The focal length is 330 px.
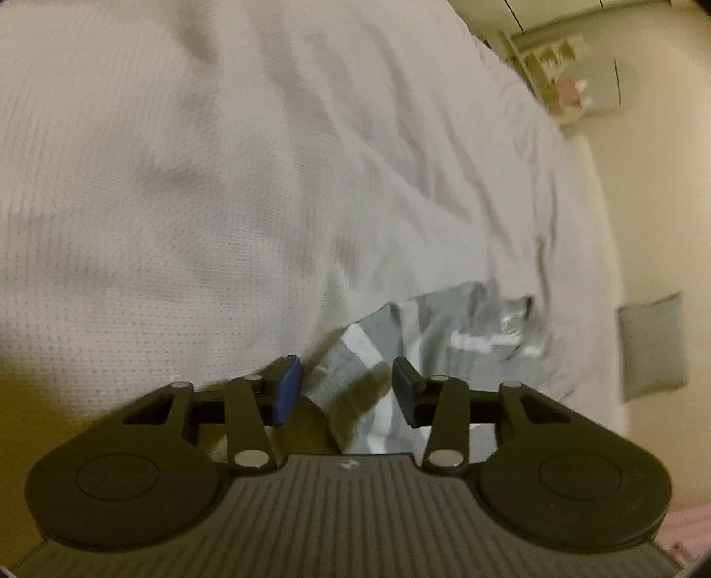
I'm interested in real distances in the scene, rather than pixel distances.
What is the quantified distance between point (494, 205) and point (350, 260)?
0.32 metres

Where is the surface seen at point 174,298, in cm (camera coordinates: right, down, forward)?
(-6.0, 0.3, 10.0)

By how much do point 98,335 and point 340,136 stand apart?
0.15 m

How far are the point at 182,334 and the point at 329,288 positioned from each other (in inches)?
3.03

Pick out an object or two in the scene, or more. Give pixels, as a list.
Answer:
- shirt [445,338]

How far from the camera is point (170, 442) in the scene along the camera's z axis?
0.06m

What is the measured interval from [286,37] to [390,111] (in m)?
0.10

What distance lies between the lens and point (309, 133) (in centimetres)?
15.2

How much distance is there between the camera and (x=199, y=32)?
0.323 ft

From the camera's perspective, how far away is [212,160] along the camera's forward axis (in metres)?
0.11

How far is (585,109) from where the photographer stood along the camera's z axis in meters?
1.25

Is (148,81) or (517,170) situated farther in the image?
(517,170)

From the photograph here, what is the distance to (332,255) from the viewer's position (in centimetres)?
16.4

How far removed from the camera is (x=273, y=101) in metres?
0.13

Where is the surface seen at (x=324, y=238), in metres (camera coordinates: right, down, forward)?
(-0.014, -0.024, 0.160)

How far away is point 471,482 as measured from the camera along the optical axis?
0.05m

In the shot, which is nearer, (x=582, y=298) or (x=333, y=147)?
(x=333, y=147)

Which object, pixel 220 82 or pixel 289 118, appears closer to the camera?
pixel 220 82
